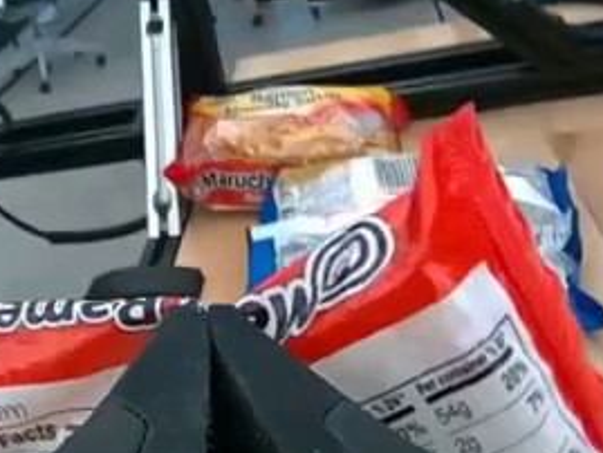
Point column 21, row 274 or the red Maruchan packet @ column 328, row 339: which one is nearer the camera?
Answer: The red Maruchan packet @ column 328, row 339
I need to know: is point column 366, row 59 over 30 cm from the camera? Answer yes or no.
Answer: Yes
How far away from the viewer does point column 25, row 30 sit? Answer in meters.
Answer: 3.684 m
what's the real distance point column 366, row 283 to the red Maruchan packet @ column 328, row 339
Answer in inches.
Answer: 0.4 in
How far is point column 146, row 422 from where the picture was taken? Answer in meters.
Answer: 0.068 m
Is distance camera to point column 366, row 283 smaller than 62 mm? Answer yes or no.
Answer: No
